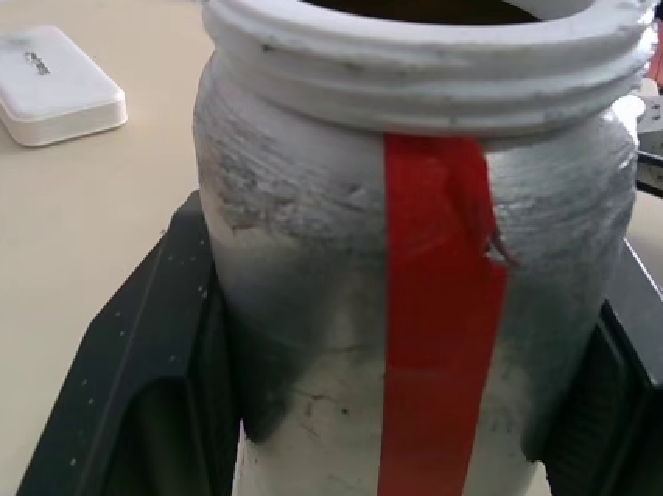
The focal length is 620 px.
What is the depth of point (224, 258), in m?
0.063
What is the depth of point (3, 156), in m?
0.432
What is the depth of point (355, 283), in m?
0.056
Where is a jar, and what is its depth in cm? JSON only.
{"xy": [313, 94], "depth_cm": 5.3}
